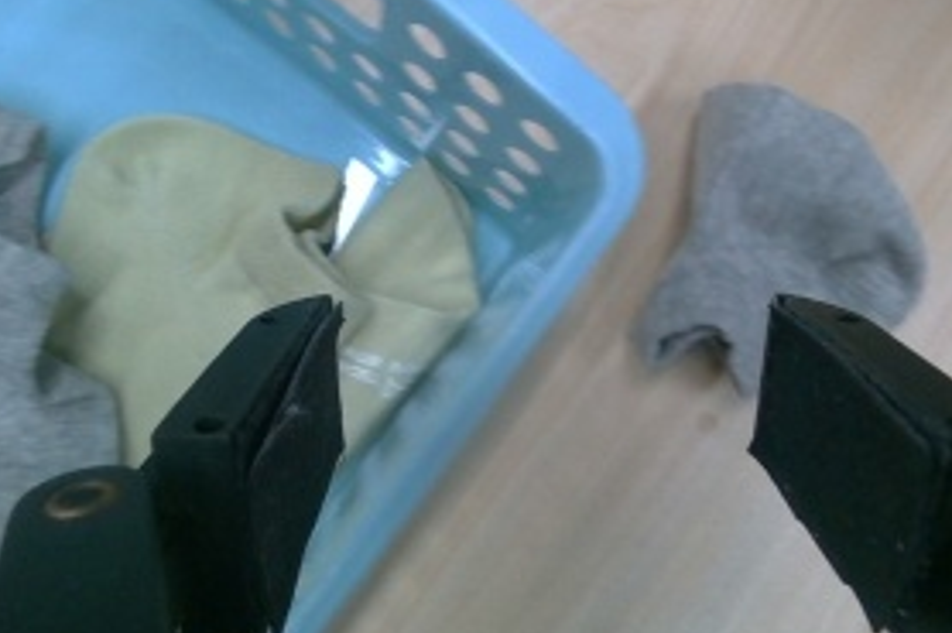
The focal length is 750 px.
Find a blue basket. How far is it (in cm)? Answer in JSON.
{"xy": [97, 5], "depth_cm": 21.1}
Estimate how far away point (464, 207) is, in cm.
20.7
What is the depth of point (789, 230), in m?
0.201
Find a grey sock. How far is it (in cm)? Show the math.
Location: (803, 230)
Edge pixels: (694, 221), (918, 285)
Span in pixels = sqrt((918 - 694)**2 + (285 - 221)**2) = 233 px
Physical span ~ 6.3 cm
Depth = focal length * physical span / span in pixels = 750 * 6.3 / 233 = 20.3 cm
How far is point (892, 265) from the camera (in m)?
0.200
